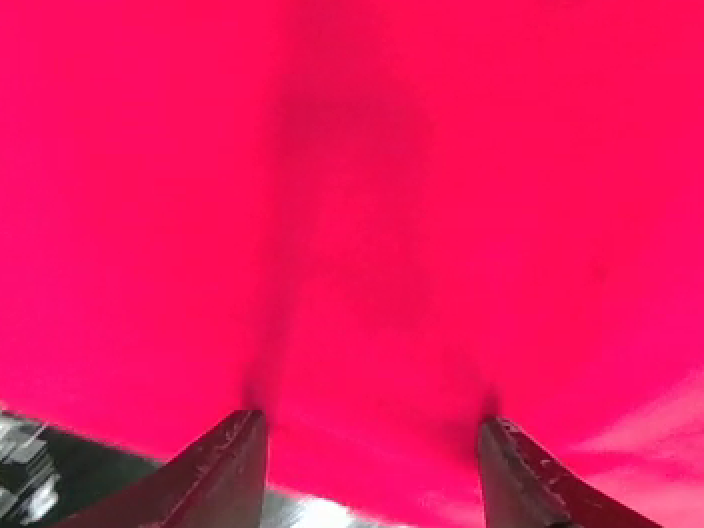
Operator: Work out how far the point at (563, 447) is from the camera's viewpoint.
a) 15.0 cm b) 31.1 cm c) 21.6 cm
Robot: a
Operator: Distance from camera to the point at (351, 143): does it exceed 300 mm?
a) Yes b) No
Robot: b
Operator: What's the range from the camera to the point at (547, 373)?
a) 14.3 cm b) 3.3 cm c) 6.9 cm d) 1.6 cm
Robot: a
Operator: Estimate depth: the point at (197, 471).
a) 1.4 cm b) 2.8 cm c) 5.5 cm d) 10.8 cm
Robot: d
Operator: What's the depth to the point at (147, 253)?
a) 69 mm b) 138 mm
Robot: b
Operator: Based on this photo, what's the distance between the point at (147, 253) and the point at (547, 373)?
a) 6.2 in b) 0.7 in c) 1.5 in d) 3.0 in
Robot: d
